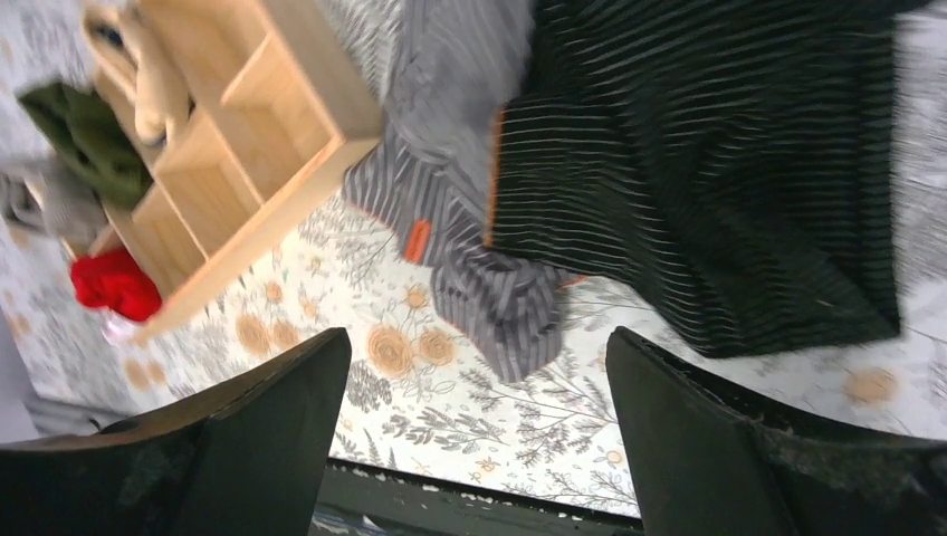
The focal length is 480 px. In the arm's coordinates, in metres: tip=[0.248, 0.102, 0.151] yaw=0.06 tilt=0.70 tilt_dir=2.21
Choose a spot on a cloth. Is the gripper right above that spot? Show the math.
Cloth: pixel (691, 184)
Spot straight below the gripper: (574, 244)
Offset right in the picture ≈ 0.053 m
Offset up in the picture ≈ 0.035 m
Picture right, in the arm's axes = (cos(yaw), sin(yaw)) = (cos(0.06), sin(0.06)) = (0.998, 0.060)
Picture up, in the arm's axes = (-sin(yaw), cos(yaw)) = (-0.060, 0.998)
Move = offset right * picture right + offset up * picture up = 0.053 * (0.998, 0.060) + 0.035 * (-0.060, 0.998) = (0.051, 0.038) m
Target = tip + move = (0.248, 0.102) + (0.051, 0.038) = (0.299, 0.140) m
Length of the move = sqrt(0.051^2 + 0.038^2) = 0.064 m
Lined up (within 0.02 m)? 0.064 >= 0.02, so no
